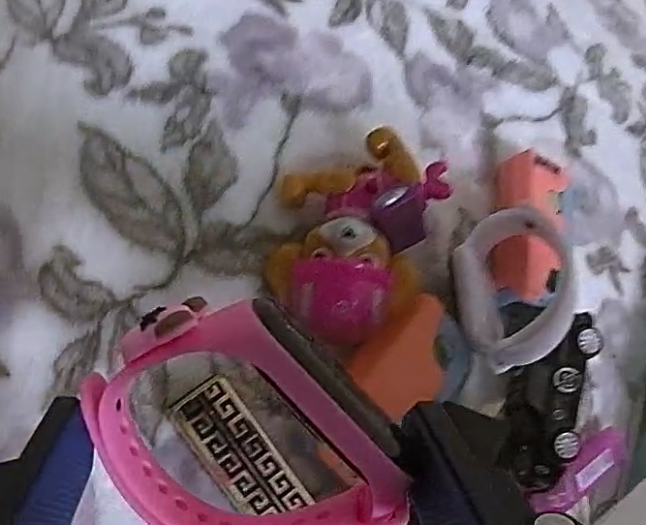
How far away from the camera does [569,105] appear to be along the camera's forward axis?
0.305 m

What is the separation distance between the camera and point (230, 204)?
0.206 m

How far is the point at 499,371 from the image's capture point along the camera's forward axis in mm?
214

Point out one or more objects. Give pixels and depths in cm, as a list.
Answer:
- pink watch (245,441): 17.2 cm

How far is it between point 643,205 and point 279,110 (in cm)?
22.4

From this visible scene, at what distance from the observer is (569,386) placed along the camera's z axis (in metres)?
0.213

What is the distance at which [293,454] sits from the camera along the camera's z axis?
19.1 centimetres

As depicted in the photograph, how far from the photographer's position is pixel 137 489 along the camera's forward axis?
4.22 inches

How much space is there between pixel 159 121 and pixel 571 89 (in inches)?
9.22

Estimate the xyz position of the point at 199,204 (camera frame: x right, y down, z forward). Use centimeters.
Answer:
(-4.2, -2.0, 20.1)

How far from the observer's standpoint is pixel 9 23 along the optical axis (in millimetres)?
188

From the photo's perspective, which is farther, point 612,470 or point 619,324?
point 619,324

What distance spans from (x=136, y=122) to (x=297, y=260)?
77 millimetres

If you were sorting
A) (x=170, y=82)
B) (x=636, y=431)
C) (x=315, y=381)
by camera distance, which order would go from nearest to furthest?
1. (x=315, y=381)
2. (x=170, y=82)
3. (x=636, y=431)

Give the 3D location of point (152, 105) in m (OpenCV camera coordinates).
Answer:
(-0.061, -0.057, 0.204)

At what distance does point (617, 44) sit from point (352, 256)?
299 millimetres

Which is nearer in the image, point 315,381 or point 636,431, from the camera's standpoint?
point 315,381

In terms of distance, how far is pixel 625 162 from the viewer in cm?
31.5
